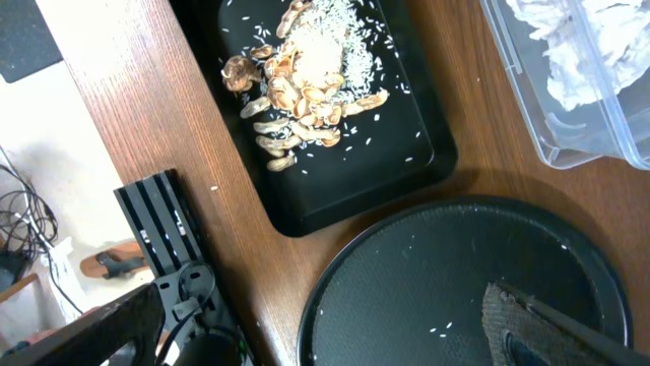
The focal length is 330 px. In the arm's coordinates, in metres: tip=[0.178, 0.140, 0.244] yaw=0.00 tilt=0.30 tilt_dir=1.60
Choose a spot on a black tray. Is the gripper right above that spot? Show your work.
Black tray: pixel (310, 199)
Spot straight below the gripper: (326, 179)
Gap right in the image ≈ -0.018 m
Gap up in the image ≈ -0.023 m
Image right, in the arm's axes = (cos(yaw), sin(yaw)) = (cos(0.00), sin(0.00)) = (1.000, 0.000)
Image up, in the arm's axes = (-sin(yaw), cos(yaw)) = (0.000, 1.000)
Move = gap right * image right + gap up * image up = -0.018 * (1.000, 0.000) + (-0.023) * (0.000, 1.000) = (-0.018, -0.023) m
New position = tip + move = (0.178, 0.140) + (-0.018, -0.023) = (0.160, 0.117) m
Length of the move = sqrt((-0.018)^2 + (-0.023)^2) = 0.029 m
Lined up (within 0.02 m)? 0.029 >= 0.02, so no
